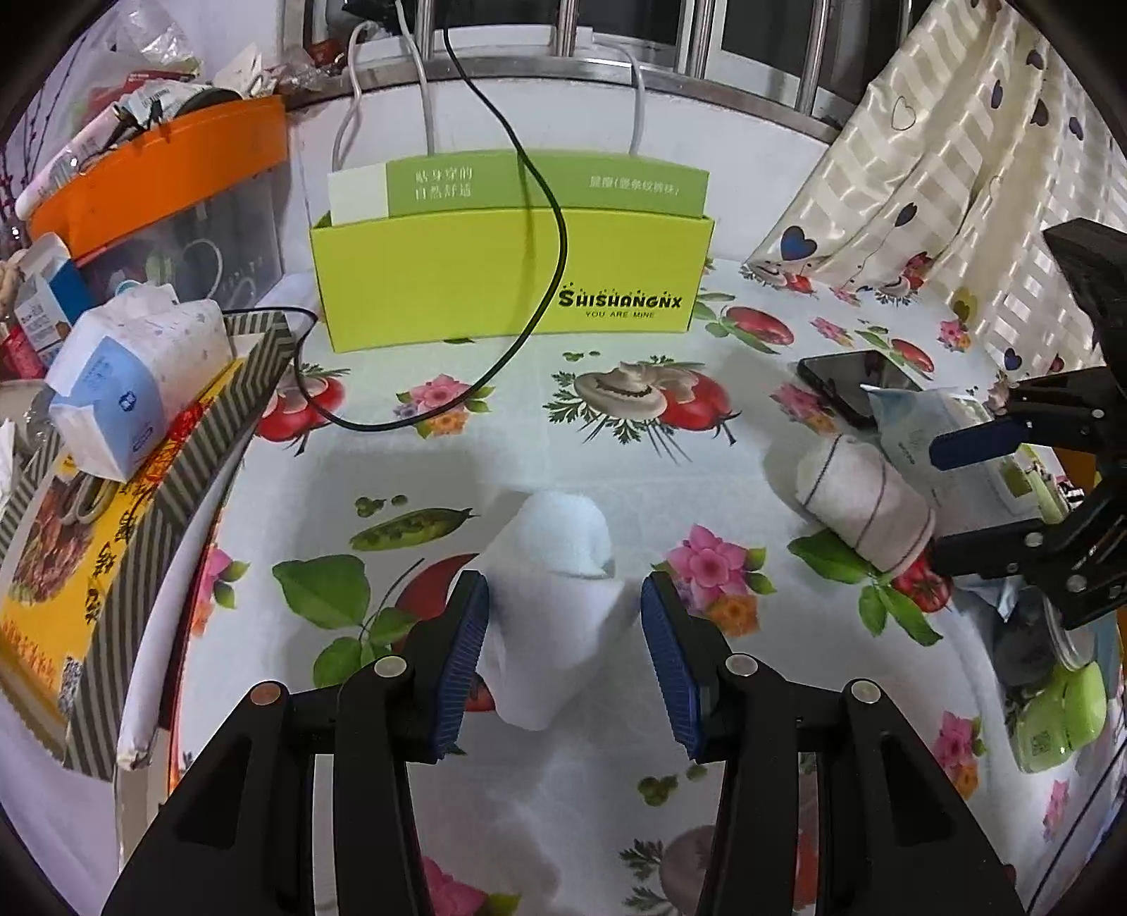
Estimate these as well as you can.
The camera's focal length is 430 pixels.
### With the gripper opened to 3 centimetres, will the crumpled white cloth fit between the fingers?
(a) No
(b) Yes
a

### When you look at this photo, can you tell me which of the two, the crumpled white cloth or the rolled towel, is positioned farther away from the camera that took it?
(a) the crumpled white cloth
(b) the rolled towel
b

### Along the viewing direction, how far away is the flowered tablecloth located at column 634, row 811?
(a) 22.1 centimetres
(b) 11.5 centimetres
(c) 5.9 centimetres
b

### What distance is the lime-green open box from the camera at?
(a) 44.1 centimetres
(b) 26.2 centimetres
b

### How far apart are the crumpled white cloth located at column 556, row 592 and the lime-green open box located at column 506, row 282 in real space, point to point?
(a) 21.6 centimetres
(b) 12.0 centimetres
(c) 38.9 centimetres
a

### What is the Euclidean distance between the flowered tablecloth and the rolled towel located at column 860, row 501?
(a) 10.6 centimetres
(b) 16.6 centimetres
b

